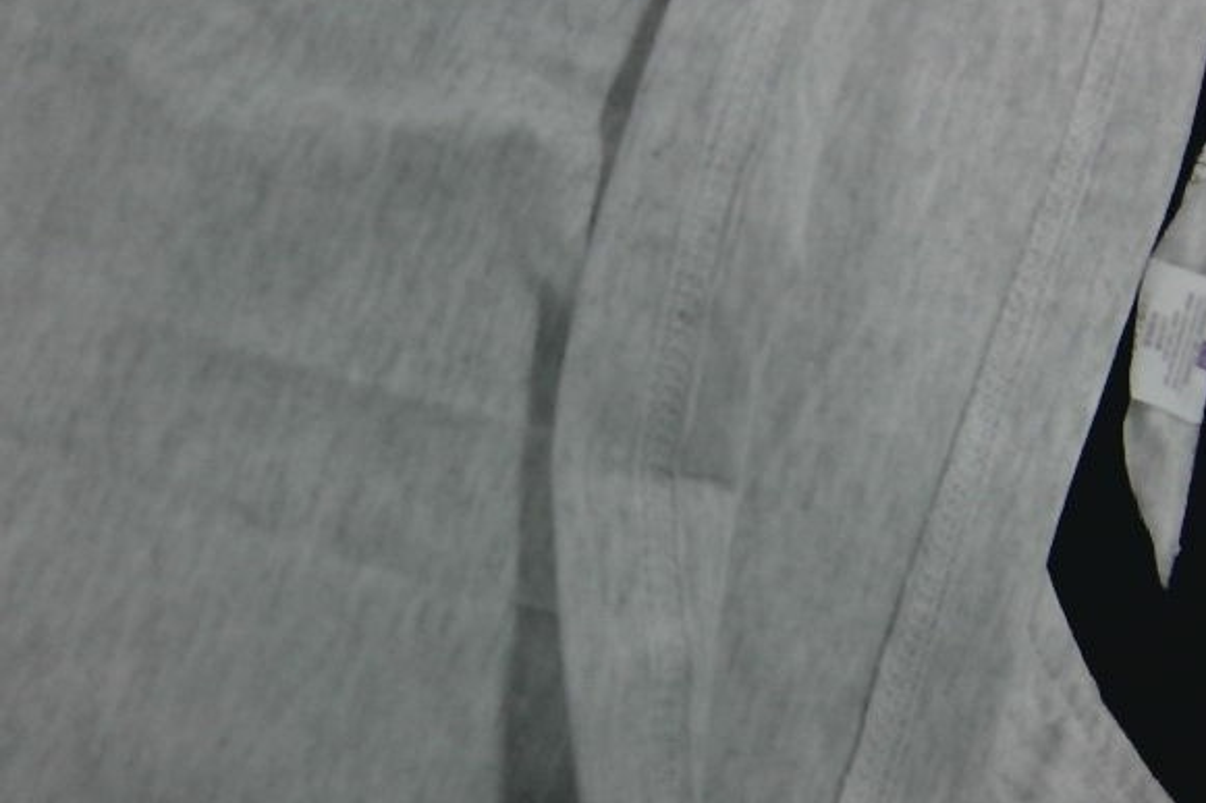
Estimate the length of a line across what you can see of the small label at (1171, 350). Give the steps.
True span ≈ 2.6 cm
Opposite edges: (1155, 405), (1195, 272)
Span in pixels = sqrt((1195 - 1155)^2 + (405 - 272)^2) = 139 px
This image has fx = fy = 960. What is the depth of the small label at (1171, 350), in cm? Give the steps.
Distance from the camera = focal length * true span / span in pixels = 960 * 2.6 / 139 = 18.0 cm
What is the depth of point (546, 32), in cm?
15.3
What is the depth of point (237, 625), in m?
0.14
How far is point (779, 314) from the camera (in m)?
0.16
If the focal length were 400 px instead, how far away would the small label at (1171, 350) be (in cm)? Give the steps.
Distance from the camera = focal length * true span / span in pixels = 400 * 2.6 / 139 = 7.5 cm
